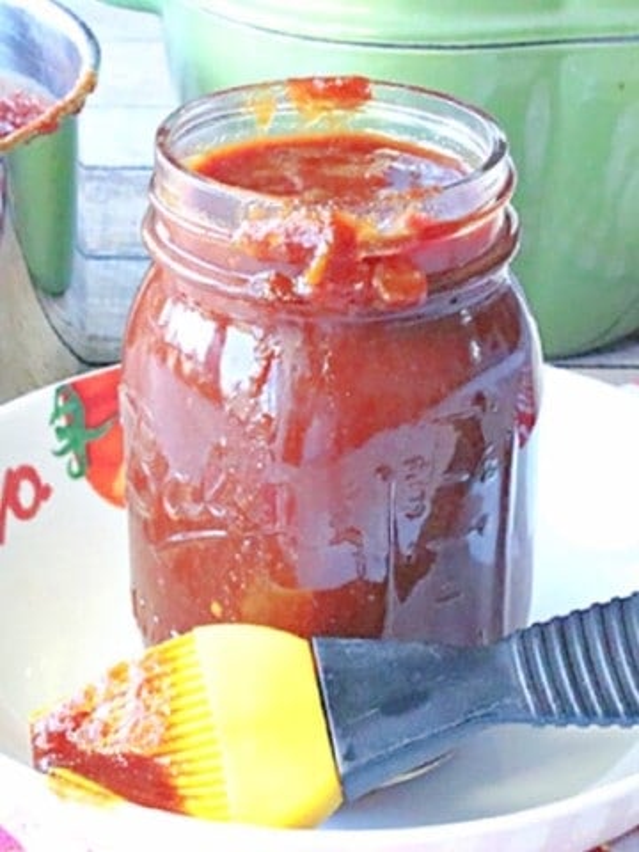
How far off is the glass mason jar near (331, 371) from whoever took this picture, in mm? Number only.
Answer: 543
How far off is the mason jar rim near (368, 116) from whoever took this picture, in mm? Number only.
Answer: 590
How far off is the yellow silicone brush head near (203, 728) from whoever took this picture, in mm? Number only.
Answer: 541
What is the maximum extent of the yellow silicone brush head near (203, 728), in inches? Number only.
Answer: 2.2
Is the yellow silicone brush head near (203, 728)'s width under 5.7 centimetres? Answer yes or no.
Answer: yes
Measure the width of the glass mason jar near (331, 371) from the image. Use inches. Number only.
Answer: 3.2
